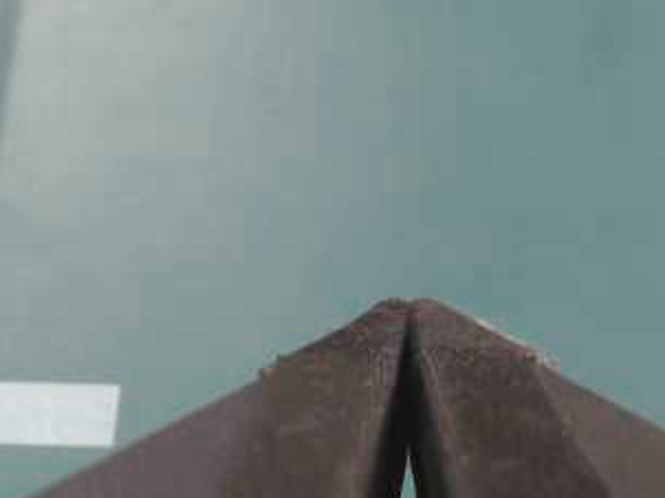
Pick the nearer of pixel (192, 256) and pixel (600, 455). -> Of pixel (192, 256) and pixel (600, 455), the one in front from the camera's view is pixel (600, 455).
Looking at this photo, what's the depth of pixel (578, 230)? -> The distance between the camera and pixel (578, 230) comes out to 14.2 inches.
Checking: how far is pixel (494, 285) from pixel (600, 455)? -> A string stretched from pixel (494, 285) to pixel (600, 455) would measure 9.8 inches.
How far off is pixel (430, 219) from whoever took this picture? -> The scene depth at pixel (430, 219) is 14.2 inches.
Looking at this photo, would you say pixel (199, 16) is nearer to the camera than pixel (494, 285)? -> Nope.
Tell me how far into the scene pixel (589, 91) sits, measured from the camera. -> The camera is separated from pixel (589, 91) by 15.6 inches.
